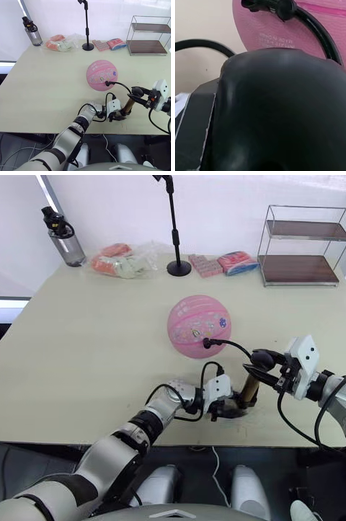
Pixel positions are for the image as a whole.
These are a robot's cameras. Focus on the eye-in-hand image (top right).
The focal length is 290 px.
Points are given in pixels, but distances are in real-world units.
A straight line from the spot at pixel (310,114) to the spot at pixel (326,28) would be fifteen centimetres long.
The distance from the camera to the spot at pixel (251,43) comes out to twenty-four centimetres.
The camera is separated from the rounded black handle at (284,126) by six centimetres.
